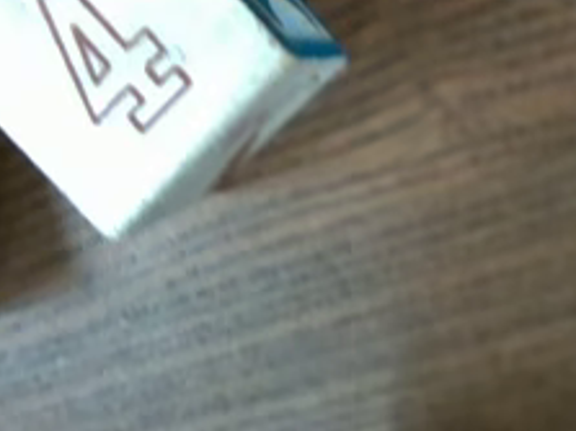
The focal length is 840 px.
In this picture, how far from the camera is the spot at pixel (445, 24)? -> The camera is 11.3 centimetres from the spot at pixel (445, 24).
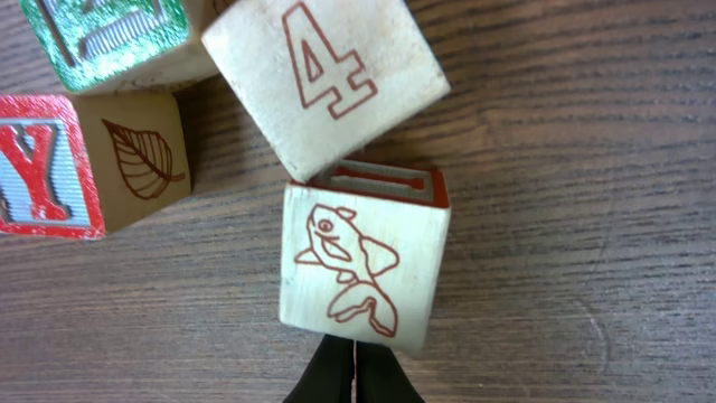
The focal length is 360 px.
In this picture, how far from the camera is the spot at pixel (186, 105)? -> The camera is 9.6 centimetres from the spot at pixel (186, 105).
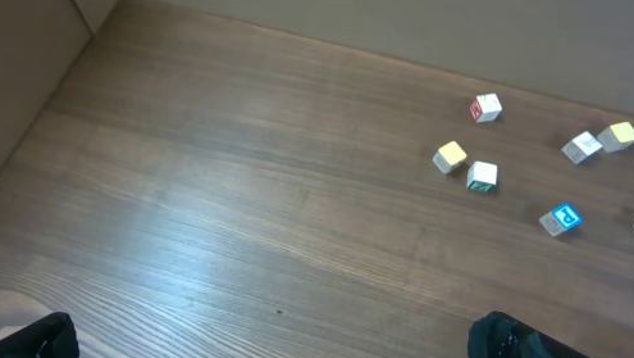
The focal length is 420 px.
In this picture, how far from the camera is the spot at pixel (28, 300)? -> The camera is 52.6 centimetres from the spot at pixel (28, 300).
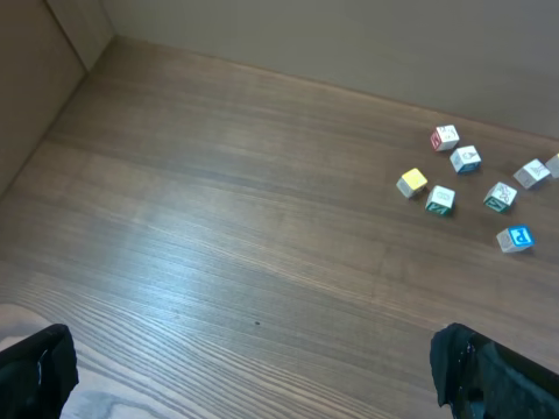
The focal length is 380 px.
In this picture, how far from the camera is the spot at pixel (549, 229)? -> The camera is 60.1 centimetres from the spot at pixel (549, 229).
